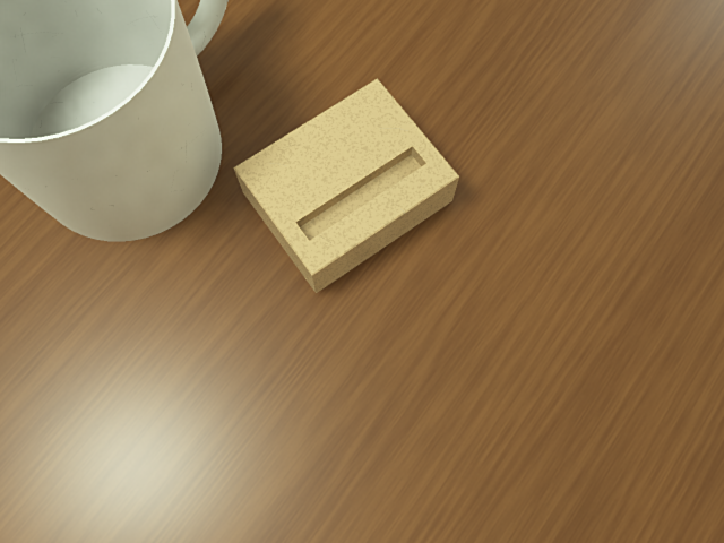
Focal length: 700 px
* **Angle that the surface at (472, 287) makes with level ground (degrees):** 0
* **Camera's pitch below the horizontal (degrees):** 72
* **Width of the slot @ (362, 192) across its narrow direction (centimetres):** 1
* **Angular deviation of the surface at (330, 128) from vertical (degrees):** 90
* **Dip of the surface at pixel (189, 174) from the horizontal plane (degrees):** 88
